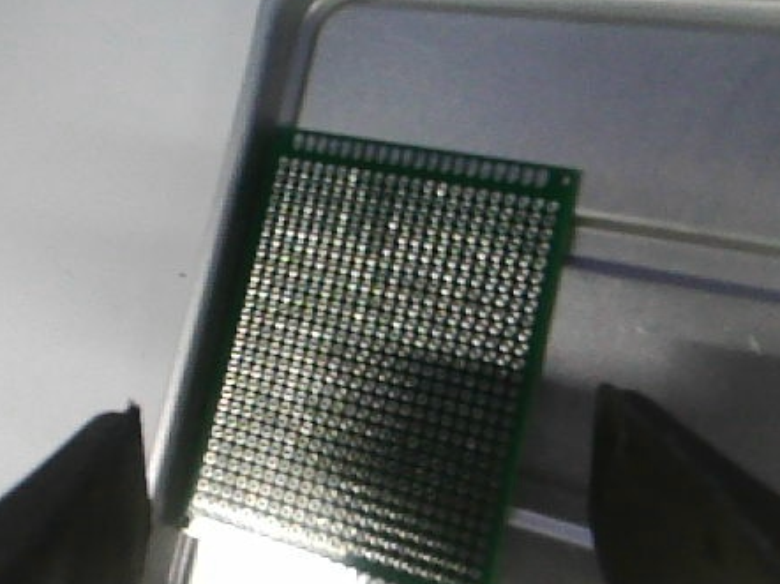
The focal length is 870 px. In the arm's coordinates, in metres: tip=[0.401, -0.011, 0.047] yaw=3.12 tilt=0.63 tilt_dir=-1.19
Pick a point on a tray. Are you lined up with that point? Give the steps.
Tray: at (727, 89)
Where the gripper would land if lowered straight down: (434, 453)
Gap right in the image ≈ 0.054 m
Gap up in the image ≈ 0.059 m
Image right, in the arm's axes = (cos(yaw), sin(yaw)) = (cos(3.12), sin(3.12)) = (-1.000, 0.022)
Image up, in the arm's axes = (-sin(yaw), cos(yaw)) = (-0.022, -1.000)
Move = gap right · image right + gap up · image up = 0.054 · (-1.000, 0.022) + 0.059 · (-0.022, -1.000) = (-0.055, -0.058) m
New position = tip + move = (0.401, -0.011) + (-0.055, -0.058) = (0.346, -0.069) m
Length of the move = √((-0.055)² + (-0.058)²) = 0.080 m
Lined up (within 0.02 m)? 0.080 ≥ 0.02, so no
